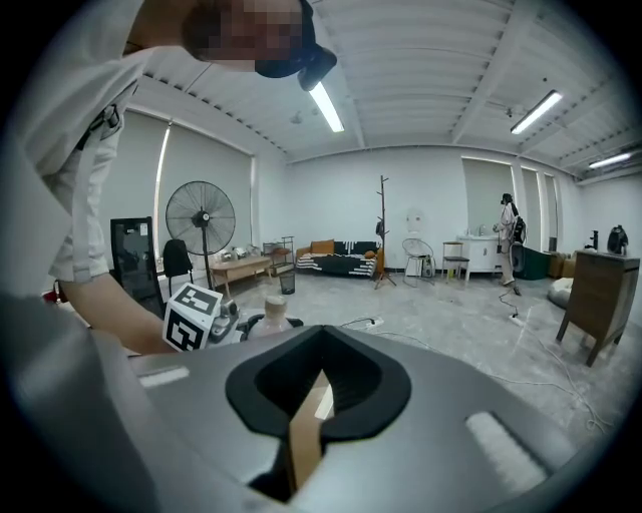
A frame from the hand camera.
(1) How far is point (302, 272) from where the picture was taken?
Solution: 3.40 meters
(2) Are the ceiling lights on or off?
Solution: On
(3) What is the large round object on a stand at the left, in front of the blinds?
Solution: A pedestal fan
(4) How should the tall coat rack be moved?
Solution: Grip its central pole and keep it upright so it doesn't tip over.
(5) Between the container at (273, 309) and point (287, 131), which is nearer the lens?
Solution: the container at (273, 309)
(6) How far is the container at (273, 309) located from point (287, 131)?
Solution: 3.49 meters
